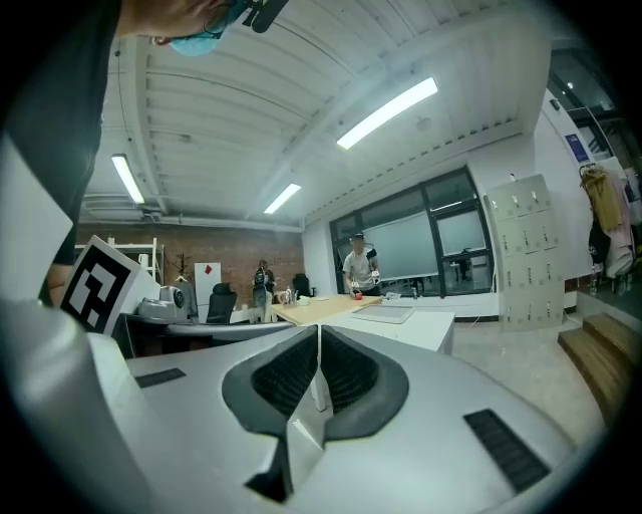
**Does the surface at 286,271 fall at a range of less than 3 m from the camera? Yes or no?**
No

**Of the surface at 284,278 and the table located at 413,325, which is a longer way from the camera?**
The surface at 284,278

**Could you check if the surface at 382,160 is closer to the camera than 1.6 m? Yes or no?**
No

